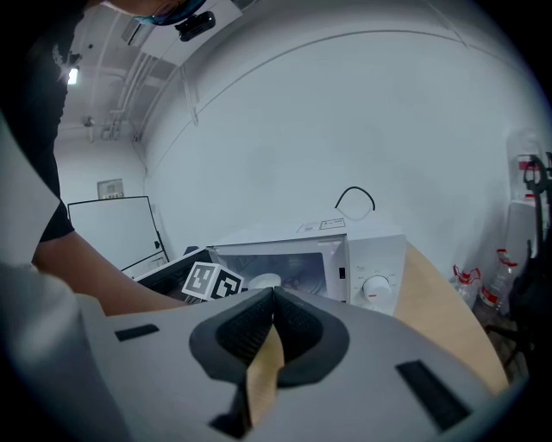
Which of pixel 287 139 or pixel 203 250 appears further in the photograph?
pixel 287 139

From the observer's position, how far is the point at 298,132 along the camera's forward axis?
639 mm

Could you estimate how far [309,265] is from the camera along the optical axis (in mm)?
468

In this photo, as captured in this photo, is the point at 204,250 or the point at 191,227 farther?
the point at 191,227

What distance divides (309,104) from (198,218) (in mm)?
1281

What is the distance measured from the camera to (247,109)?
71.3cm

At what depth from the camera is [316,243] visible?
205 millimetres

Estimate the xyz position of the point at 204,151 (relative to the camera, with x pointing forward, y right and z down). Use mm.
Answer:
(942, -600, -593)

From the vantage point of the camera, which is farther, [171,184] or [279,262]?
[171,184]

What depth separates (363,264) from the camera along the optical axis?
0.152 meters

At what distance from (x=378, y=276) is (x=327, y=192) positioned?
586 mm

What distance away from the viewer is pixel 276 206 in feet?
2.654

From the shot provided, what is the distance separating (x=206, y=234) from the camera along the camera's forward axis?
1.178 meters

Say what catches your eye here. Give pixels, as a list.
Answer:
- microwave (344, 260)
- bowl (266, 281)

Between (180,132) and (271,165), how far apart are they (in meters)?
1.176

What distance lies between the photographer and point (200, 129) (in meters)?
0.912

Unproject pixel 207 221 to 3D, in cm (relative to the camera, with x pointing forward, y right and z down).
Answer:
(112.5, -63.4, -0.4)

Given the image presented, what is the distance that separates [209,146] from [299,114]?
0.745 meters
